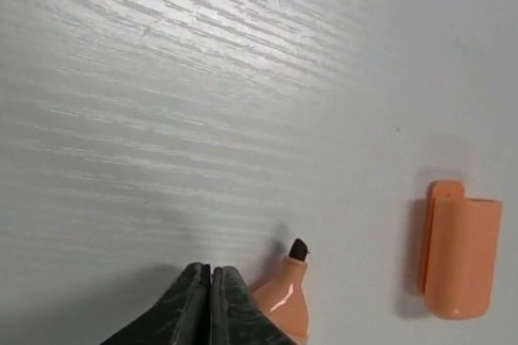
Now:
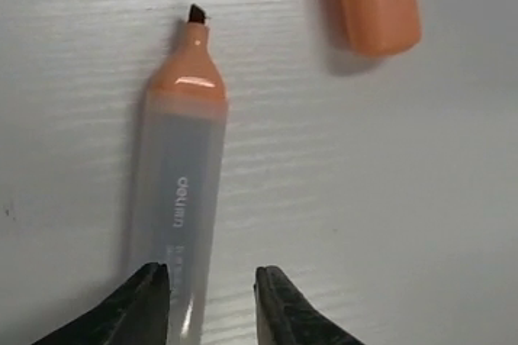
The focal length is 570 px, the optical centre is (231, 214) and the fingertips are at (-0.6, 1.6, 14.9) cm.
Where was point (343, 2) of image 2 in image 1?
[429, 261]
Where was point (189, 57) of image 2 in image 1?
[284, 289]
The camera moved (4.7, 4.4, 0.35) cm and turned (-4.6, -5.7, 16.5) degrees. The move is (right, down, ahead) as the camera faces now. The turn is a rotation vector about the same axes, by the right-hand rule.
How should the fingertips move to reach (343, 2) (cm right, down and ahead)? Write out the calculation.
Same point in image 1: (429, 261)
Lens distortion: small
With the camera's turn undone = (429, 261) rotated by (4.6, 5.7, -16.5) degrees = (493, 148)
Disparity in x = 493 - 343 = 150 px
Pixels from centre = 493 - 231 = 262 px
Depth = (focal length × move right - pixels from centre × move ahead) / disparity = (570 × 4.7 - 262 × 0.35) / 150 = (2679 - 91.7) / 150 = 2587.3 / 150 = 17.2 cm
Right of the camera = (x - centre x) × depth / focal length = (343 - 231) × 17.2 / 570 = 3.4 cm
Down from the camera = (y - centre y) × depth / focal length = (2 - 214) × 17.2 / 570 = -6.4 cm
Offset = (right, down, depth) - fingertips = (3.4, -6.4, 17.2) - (-0.6, 1.6, 14.9) = (4.0, -8.0, 2.3) cm
Would the fingertips close on that exact spot? no
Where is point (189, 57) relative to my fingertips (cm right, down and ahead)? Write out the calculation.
Same point in image 1: (284, 289)
Lens distortion: small
With the camera's turn undone = (284, 289) rotated by (4.6, 5.7, -16.5) degrees = (354, 218)
Disparity in x = 354 - 189 = 165 px
Pixels from centre = 354 - 231 = 123 px
Depth = (focal length × move right - pixels from centre × move ahead) / disparity = (570 × 4.7 - 123 × 0.35) / 165 = (2679 - 43.05) / 165 = 2635.95 / 165 = 16.0 cm
Right of the camera = (x - centre x) × depth / focal length = (189 - 231) × 16.0 / 570 = -1.2 cm
Down from the camera = (y - centre y) × depth / focal length = (57 - 214) × 16.0 / 570 = -4.4 cm
Offset = (right, down, depth) - fingertips = (-1.2, -4.4, 16.0) - (-0.6, 1.6, 14.9) = (-0.6, -6.0, 1.1) cm
Would the fingertips close on that exact spot? no
